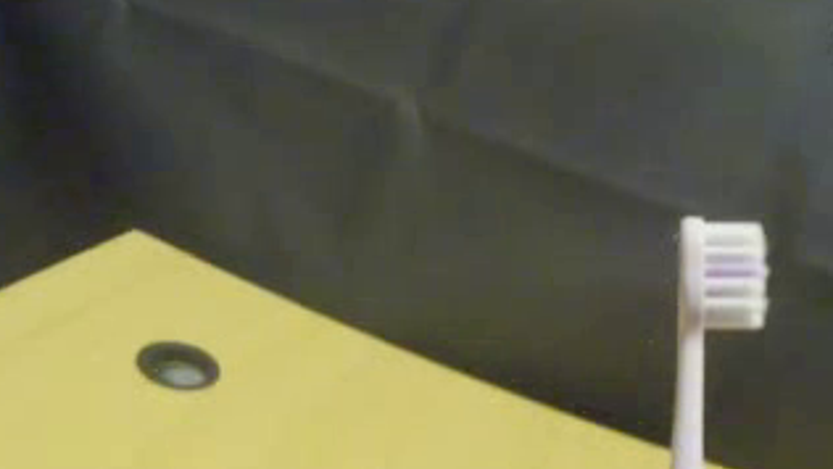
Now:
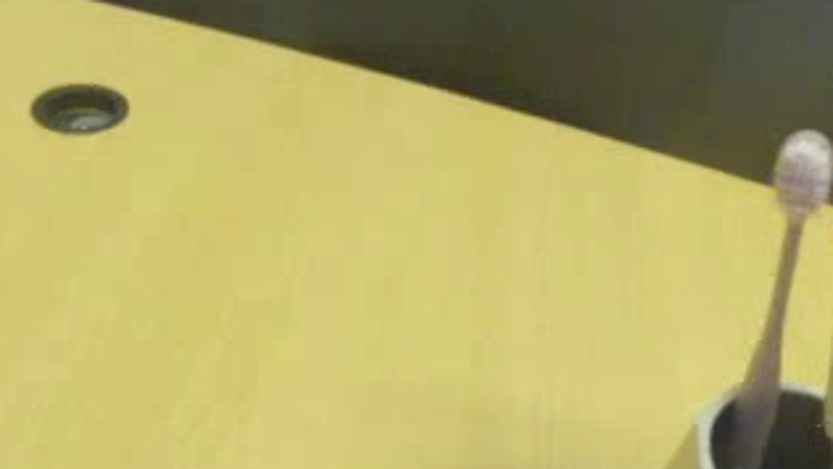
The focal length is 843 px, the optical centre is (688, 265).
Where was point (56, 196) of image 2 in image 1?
[145, 444]
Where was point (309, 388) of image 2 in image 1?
out of view
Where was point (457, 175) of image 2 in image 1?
[502, 468]
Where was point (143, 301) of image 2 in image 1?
out of view
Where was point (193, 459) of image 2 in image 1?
out of view
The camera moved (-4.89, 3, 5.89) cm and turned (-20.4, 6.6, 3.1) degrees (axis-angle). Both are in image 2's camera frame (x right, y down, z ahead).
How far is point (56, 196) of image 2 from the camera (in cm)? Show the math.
Match in image 1: (145, 444)
Lens distortion: too large to triangulate
Estimated depth ≈ 33.7 cm
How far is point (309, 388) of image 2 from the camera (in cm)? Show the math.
Match in image 1: out of view, so can't triangulate
Estimated depth ≈ 31.9 cm
